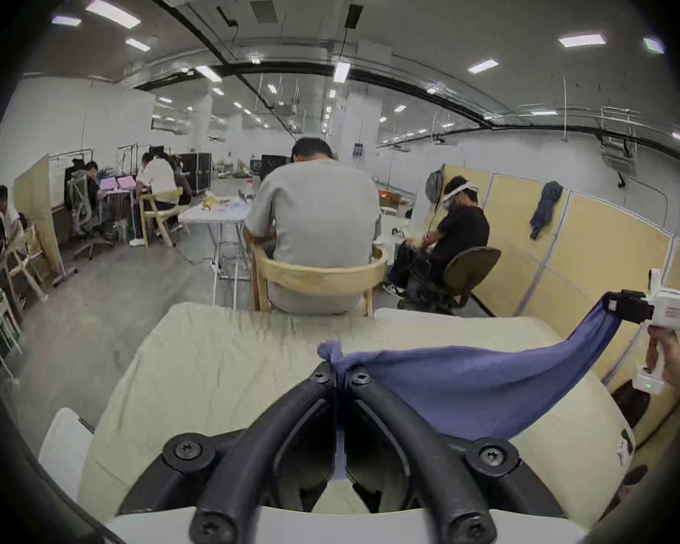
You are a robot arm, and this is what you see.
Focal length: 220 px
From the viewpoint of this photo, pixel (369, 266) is 729 millimetres away.
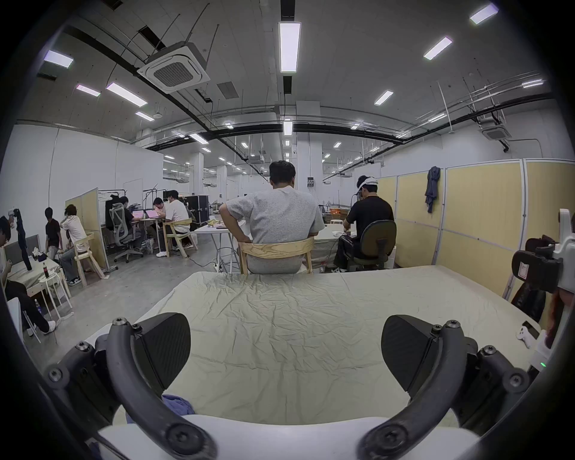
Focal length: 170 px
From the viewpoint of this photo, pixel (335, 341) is 514 millimetres away.
